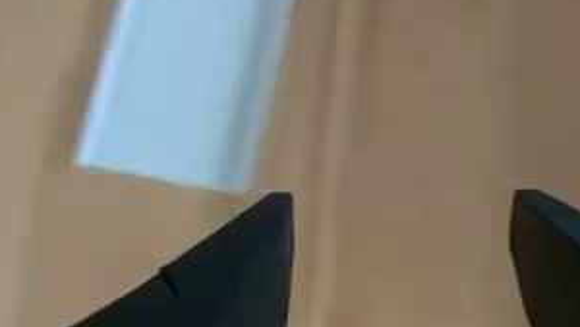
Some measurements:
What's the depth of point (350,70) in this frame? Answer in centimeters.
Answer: Point (350,70) sits about 21.4 cm away.
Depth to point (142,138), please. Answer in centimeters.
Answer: 21.0 cm, roughly.
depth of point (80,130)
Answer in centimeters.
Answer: 20.9 cm.
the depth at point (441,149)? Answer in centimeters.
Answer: Approximately 21.4 cm.
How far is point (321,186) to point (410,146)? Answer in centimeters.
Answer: 3.4 cm or so.
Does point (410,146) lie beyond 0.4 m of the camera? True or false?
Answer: False
